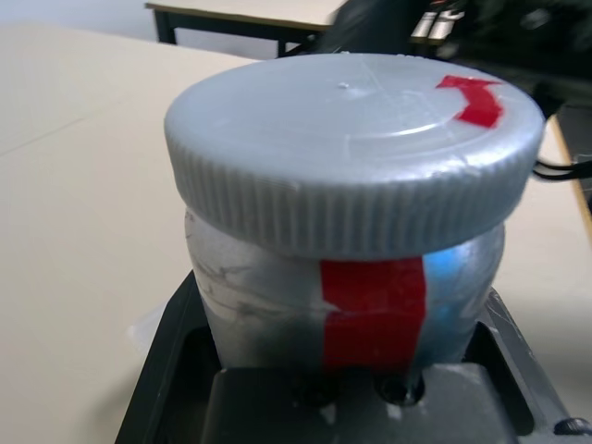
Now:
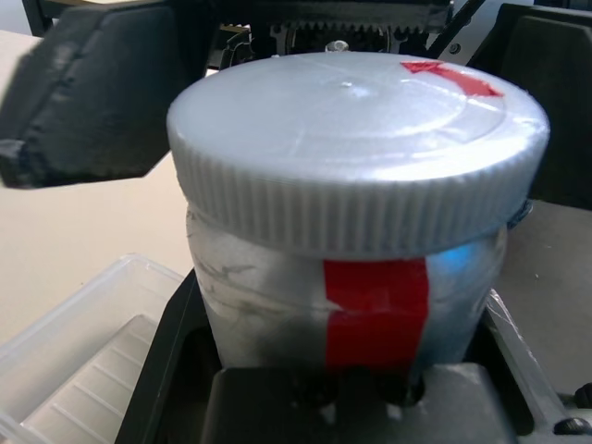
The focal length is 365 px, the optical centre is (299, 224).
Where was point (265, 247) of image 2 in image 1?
moved
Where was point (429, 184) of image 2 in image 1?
moved
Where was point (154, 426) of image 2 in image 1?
on the gripper
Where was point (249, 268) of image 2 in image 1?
moved
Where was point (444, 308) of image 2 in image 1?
on the gripper
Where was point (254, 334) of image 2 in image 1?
on the gripper
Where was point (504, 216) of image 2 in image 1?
on the gripper
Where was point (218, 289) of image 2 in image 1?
on the gripper
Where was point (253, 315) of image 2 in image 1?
on the gripper
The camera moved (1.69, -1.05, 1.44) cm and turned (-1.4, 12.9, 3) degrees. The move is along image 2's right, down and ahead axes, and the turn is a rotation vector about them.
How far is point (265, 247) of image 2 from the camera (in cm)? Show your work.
Same point in image 1: it moved, so can't triangulate
Estimated depth: about 5.6 cm
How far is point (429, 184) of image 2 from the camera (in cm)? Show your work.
Same point in image 1: it moved, so can't triangulate
Estimated depth: about 4.8 cm
